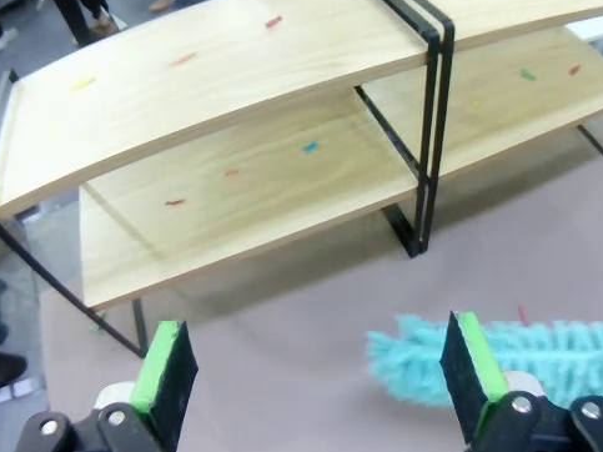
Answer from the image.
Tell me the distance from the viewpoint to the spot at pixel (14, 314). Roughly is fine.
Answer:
approx. 66 inches
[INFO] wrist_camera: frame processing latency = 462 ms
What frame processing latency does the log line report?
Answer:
The log line reports a frame processing latency of 462 ms.
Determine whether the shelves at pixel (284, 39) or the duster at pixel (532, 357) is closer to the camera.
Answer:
the duster
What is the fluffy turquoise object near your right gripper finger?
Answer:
It is a fluffy duster.
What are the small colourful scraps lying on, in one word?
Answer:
Shelves
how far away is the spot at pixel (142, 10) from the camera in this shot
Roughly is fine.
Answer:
approx. 104 inches
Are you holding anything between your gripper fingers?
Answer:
No, nothing is held.
